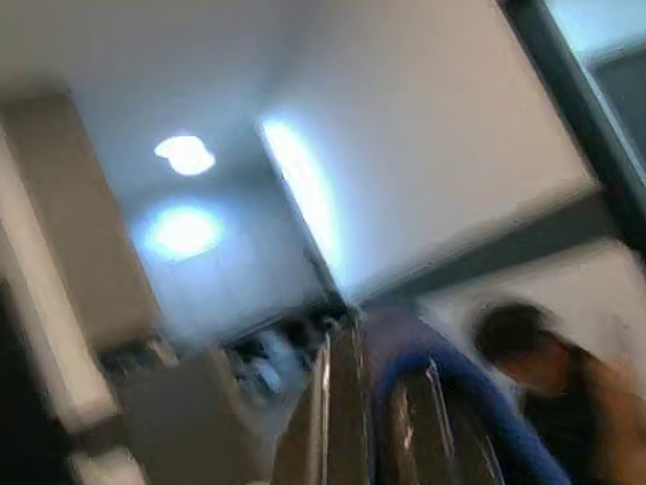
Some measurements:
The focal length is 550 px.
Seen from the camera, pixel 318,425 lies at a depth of 7.3 cm.
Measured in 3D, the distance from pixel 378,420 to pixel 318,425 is 0.9 cm.
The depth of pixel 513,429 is 8.4 cm.
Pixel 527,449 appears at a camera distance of 8.3 cm.
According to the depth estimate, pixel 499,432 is 8.2 cm from the camera.
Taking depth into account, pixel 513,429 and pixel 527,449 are 0.4 cm apart.
